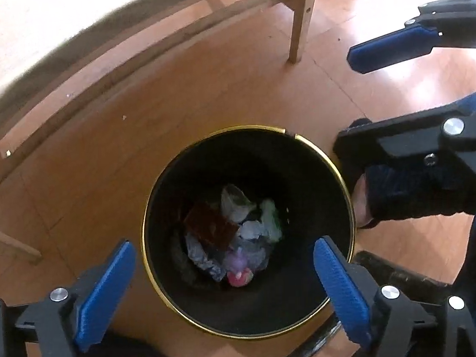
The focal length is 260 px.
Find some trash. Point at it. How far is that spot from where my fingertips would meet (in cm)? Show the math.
Where the fingertips would meet: at (221, 239), depth ≈ 13.1 cm
Trash: at (234, 231), depth ≈ 46.4 cm
Ahead = object depth - fingertip depth = 46.4 - 13.1 = 33.3 cm
Right of the fingertips ≈ 2.2 cm
Down from the fingertips ≈ 7.3 cm
Straight-line distance = √(ahead² + right² + down²) = √(33.3² + 2.2² + 7.3²) = 34.2 cm
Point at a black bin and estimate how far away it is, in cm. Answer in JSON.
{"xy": [305, 168], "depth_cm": 34.2}
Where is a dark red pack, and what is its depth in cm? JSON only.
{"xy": [210, 224], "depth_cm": 46.8}
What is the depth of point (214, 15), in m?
0.379
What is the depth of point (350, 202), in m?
0.286
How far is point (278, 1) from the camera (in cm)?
43.1
